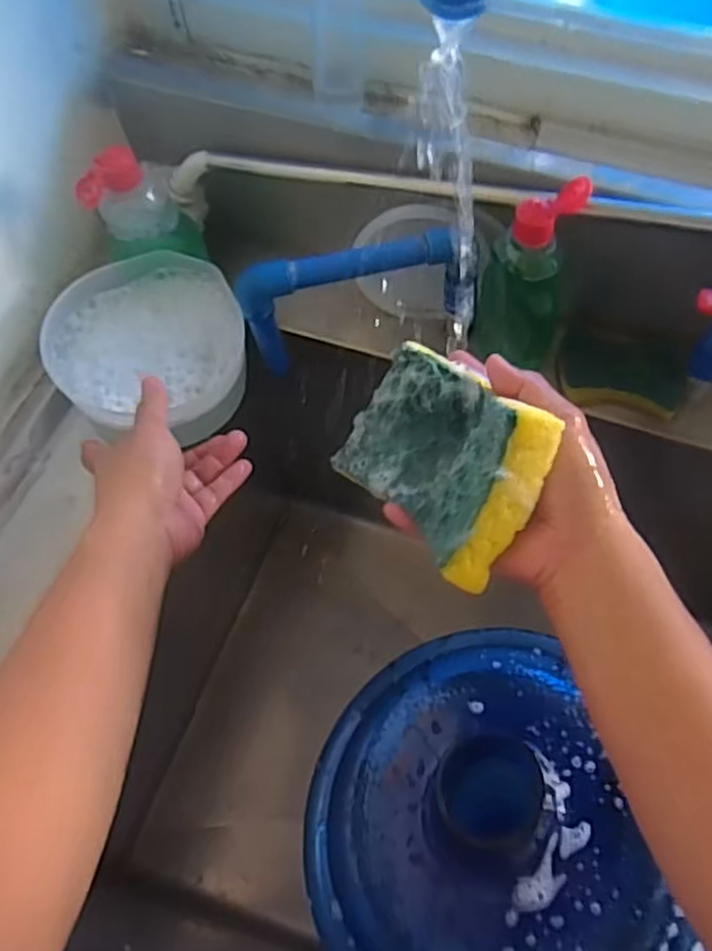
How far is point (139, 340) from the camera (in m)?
0.542
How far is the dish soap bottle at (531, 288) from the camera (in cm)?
55.2
